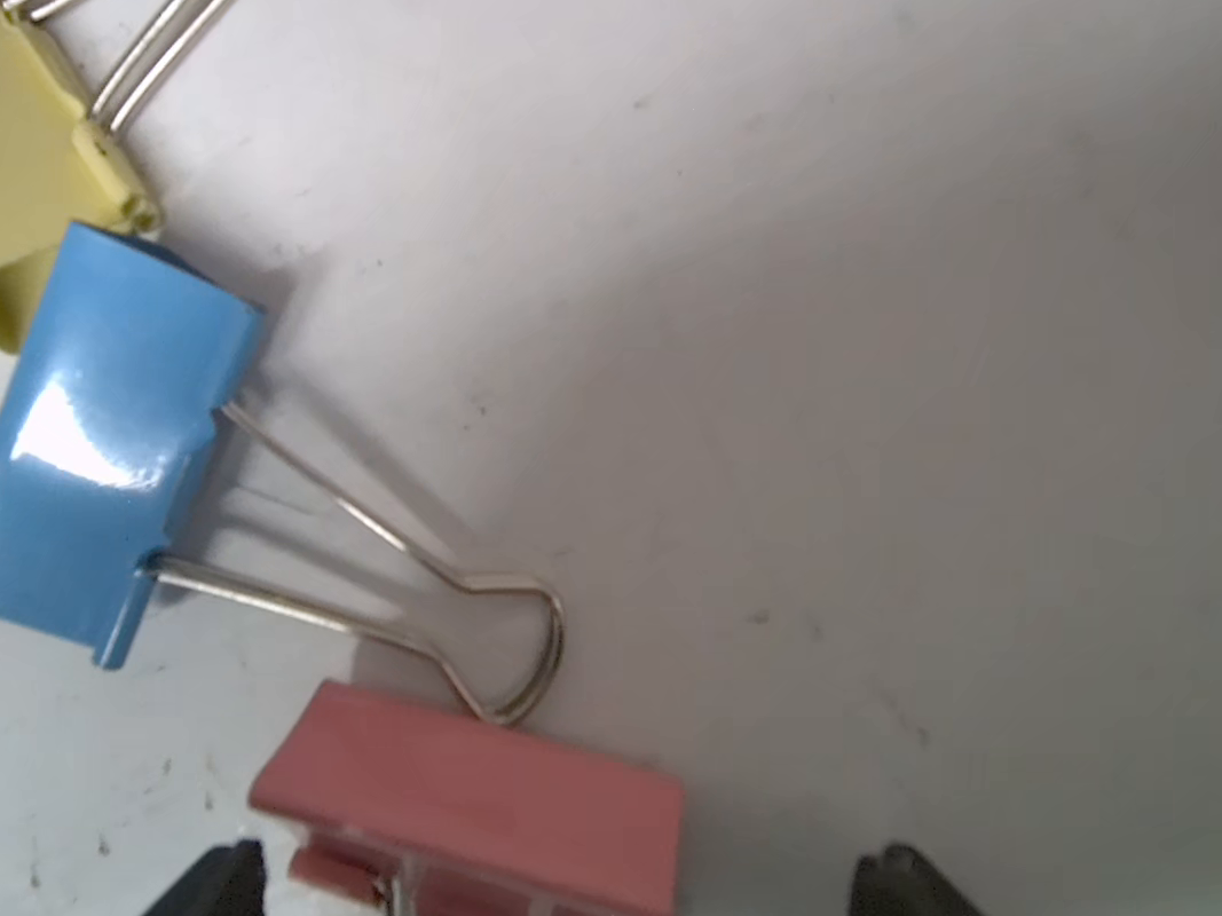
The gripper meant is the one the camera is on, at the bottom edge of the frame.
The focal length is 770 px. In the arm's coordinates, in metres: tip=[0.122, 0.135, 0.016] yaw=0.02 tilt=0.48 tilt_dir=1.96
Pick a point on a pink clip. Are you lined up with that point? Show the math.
Pink clip: at (473, 810)
Where the gripper would land: (557, 884)
Gap right in the picture ≈ -0.010 m
Gap up in the picture ≈ 0.009 m
Picture right, in the arm's axes = (cos(yaw), sin(yaw)) = (cos(0.02), sin(0.02)) = (1.000, 0.020)
Picture up, in the arm's axes = (-sin(yaw), cos(yaw)) = (-0.020, 1.000)
Move = gap right × picture right + gap up × picture up = -0.010 × (1.000, 0.020) + 0.009 × (-0.020, 1.000) = (-0.010, 0.009) m
Target = tip + move = (0.122, 0.135) + (-0.010, 0.009) = (0.112, 0.144) m
Distance to move = √((-0.010)² + 0.009²) = 0.013 m
Lined up (within 0.02 m)? 0.013 < 0.02, so yes
